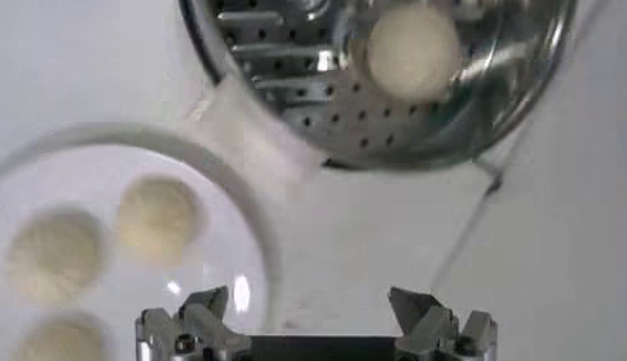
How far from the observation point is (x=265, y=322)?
46.7 cm

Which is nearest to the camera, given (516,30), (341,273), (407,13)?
(407,13)

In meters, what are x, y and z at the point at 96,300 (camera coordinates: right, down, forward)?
(-0.220, 0.122, 0.412)

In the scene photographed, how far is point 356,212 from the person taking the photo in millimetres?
511

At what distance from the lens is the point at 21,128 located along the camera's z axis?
0.39 metres

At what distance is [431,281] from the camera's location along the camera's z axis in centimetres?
55.1

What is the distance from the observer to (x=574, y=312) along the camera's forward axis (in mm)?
582

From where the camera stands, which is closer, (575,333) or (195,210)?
(195,210)

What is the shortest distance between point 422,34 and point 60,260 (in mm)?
385

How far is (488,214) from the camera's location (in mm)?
572

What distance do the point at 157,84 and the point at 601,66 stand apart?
55.6 centimetres

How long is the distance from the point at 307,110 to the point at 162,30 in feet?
0.67

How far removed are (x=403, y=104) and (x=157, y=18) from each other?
0.868 ft

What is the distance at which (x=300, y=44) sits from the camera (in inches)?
13.03

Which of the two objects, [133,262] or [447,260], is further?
[447,260]

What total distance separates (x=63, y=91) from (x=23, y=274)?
0.18 m

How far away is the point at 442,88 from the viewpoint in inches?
14.03

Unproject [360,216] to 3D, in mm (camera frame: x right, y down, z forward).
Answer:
(55, 44, 513)

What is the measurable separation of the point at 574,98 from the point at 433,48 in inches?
14.00

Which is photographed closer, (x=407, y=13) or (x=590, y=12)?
(x=407, y=13)

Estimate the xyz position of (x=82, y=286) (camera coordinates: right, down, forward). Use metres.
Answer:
(-0.232, 0.106, 0.406)

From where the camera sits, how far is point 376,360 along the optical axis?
0.15m

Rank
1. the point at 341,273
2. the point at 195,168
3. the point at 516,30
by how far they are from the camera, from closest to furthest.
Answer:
the point at 516,30 < the point at 195,168 < the point at 341,273
